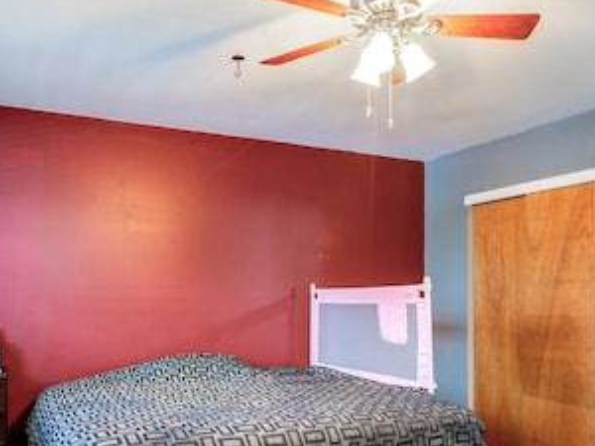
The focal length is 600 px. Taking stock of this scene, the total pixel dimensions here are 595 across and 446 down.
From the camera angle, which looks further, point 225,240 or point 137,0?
point 225,240

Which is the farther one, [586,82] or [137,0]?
[586,82]

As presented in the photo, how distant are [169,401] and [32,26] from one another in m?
1.79

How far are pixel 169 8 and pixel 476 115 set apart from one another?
2115mm

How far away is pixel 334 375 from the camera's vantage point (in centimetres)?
378

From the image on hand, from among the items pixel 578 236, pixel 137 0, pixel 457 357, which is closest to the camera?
pixel 137 0

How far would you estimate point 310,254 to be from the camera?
457cm

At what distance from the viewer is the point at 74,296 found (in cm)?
378

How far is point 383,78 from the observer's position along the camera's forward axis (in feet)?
10.1

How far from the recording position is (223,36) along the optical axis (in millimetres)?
2744

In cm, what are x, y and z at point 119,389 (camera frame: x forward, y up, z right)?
(330, -95, -100)

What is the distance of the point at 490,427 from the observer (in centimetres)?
419

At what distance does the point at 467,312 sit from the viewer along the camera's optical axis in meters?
4.52

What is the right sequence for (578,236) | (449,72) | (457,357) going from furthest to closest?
(457,357)
(578,236)
(449,72)

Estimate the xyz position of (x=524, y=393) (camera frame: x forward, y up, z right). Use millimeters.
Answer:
(3957, -1178, 1562)

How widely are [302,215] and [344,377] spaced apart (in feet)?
4.49

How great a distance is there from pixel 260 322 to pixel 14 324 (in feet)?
5.25

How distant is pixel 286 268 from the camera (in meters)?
4.45

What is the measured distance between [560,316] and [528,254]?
48 cm

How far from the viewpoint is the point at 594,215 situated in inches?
143

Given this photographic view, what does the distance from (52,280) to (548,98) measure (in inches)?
124

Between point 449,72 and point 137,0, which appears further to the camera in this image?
point 449,72

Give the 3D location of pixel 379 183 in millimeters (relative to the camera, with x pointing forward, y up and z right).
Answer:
(4933, 299, 672)
